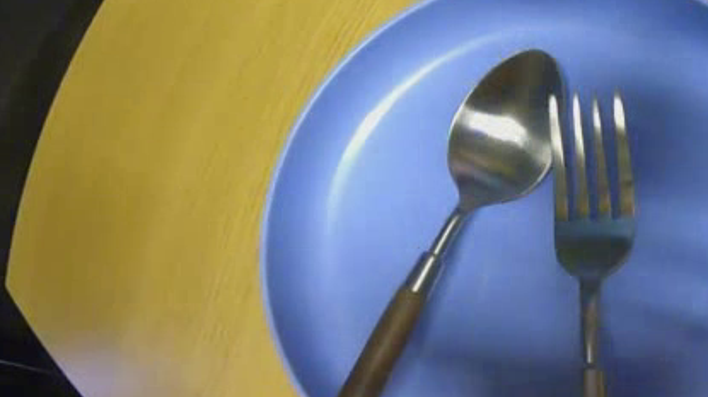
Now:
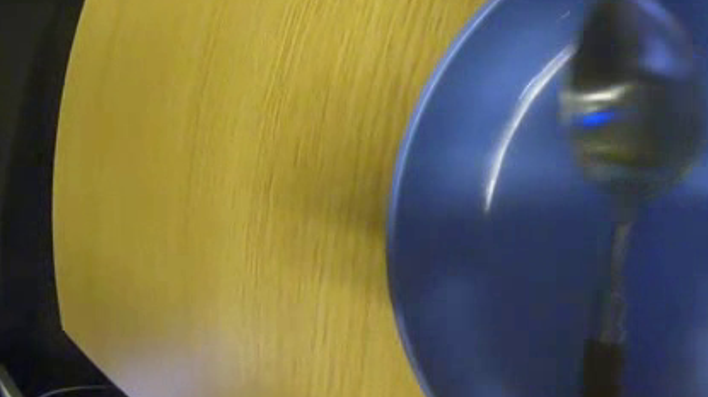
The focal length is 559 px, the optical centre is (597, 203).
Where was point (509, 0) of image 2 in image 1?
[377, 38]
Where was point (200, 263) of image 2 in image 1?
[138, 229]
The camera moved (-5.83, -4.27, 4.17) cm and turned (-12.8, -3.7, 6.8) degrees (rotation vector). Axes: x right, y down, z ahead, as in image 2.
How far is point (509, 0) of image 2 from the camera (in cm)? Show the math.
Match in image 1: (377, 38)
Lens distortion: too large to triangulate
Depth ≈ 13.5 cm
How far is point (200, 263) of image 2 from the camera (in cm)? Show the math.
Match in image 1: (138, 229)
Lens distortion: too large to triangulate
Depth ≈ 22.5 cm
